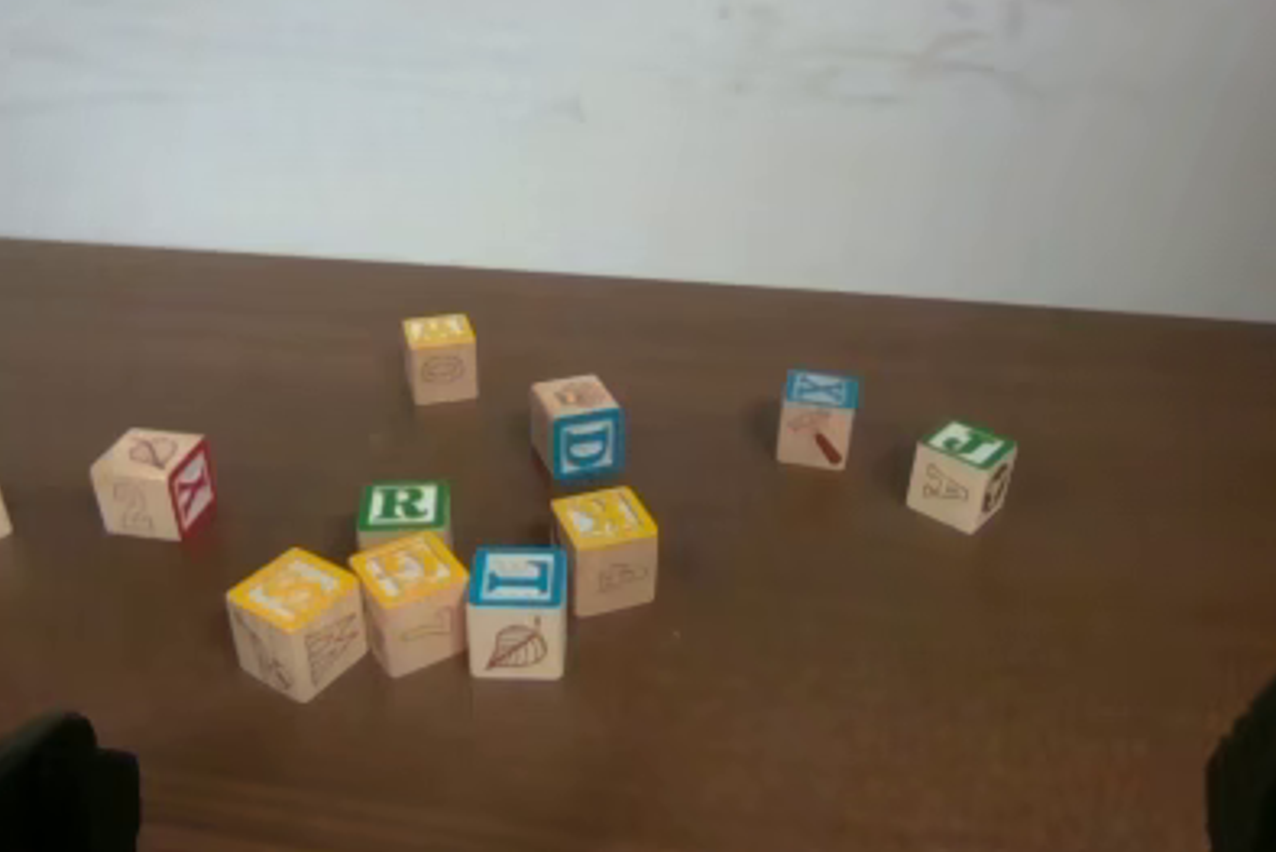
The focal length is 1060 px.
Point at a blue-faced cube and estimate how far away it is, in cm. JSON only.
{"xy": [519, 575], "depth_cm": 34.0}
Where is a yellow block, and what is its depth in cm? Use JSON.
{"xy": [607, 519], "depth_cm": 36.9}
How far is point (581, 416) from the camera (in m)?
0.438
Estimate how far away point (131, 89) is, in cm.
61.4
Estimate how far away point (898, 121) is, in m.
0.582
